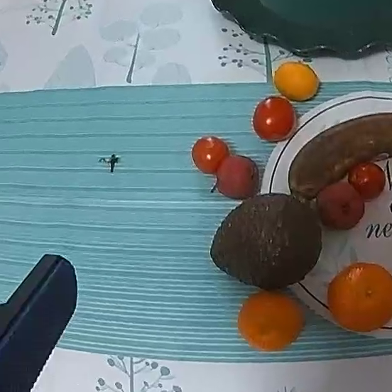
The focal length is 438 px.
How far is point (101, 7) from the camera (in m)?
0.444
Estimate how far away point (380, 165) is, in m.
0.333
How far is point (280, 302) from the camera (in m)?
0.255
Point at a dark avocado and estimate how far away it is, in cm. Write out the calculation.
Location: (266, 242)
Endpoints: (217, 228), (319, 252)
Size in the image = √((319 - 217)² + (252 - 228)²) = 105 px
Actual size ≈ 6.5 cm
Distance = focal length × actual size / size in the image = 438 × 6.5 / 105 = 27.1 cm
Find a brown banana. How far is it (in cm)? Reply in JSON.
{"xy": [372, 145], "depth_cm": 31.1}
